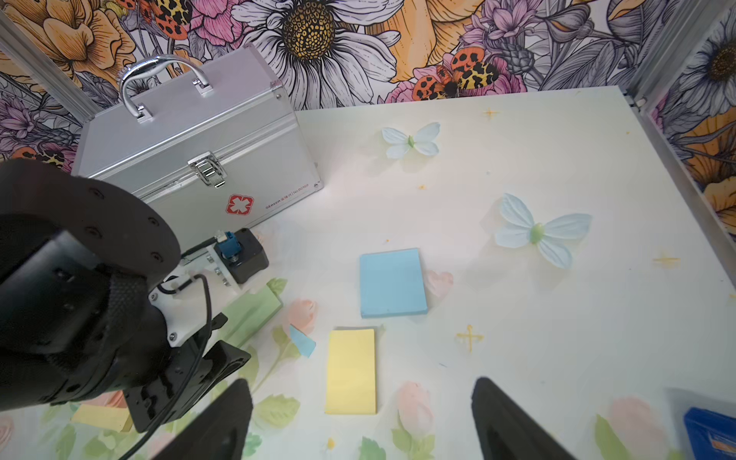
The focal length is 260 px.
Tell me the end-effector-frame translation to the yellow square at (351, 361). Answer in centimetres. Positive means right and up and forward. [-1.3, -15.0, 13.5]
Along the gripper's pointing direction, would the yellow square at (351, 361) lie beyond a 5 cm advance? yes
